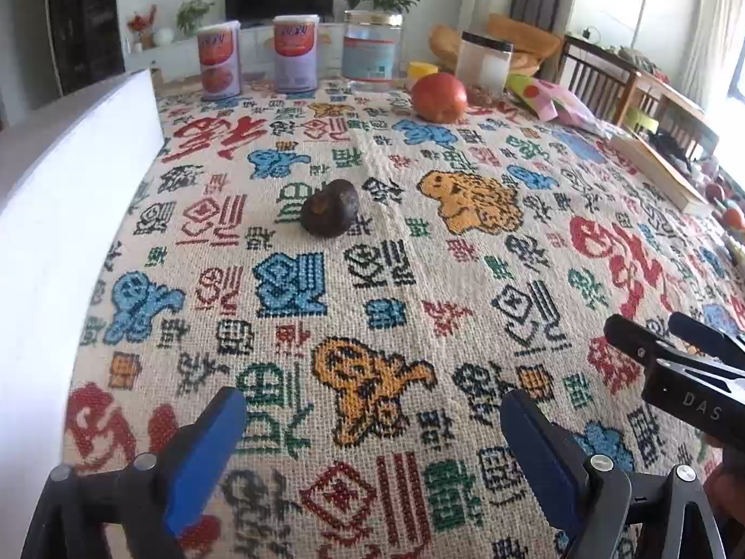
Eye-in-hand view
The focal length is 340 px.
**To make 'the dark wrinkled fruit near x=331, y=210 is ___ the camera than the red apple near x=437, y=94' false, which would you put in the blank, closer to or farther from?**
farther from

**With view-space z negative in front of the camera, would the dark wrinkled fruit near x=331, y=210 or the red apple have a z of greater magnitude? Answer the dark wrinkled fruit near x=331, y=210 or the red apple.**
the red apple

